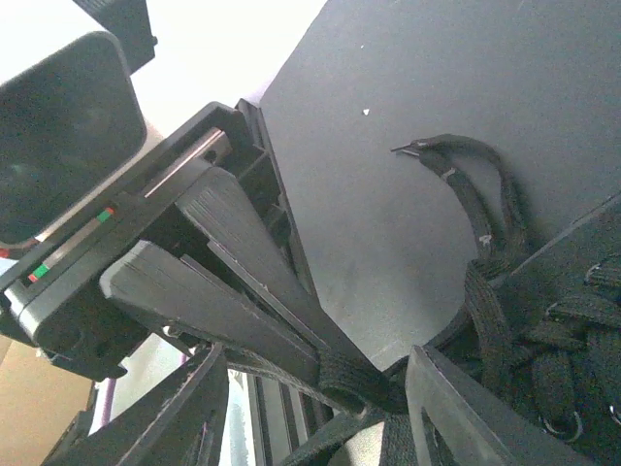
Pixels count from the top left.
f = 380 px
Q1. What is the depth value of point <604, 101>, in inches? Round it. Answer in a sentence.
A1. From the viewpoint of this photo, point <604, 101> is 7 in away.

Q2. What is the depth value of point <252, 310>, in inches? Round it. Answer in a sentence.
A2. From the viewpoint of this photo, point <252, 310> is 4 in away.

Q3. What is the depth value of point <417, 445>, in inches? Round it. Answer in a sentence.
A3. From the viewpoint of this photo, point <417, 445> is 4 in away.

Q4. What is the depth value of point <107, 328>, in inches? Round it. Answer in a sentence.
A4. From the viewpoint of this photo, point <107, 328> is 5 in away.

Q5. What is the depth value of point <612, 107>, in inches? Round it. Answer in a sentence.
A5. From the viewpoint of this photo, point <612, 107> is 7 in away.

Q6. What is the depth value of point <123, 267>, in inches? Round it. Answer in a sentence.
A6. From the viewpoint of this photo, point <123, 267> is 4 in away.

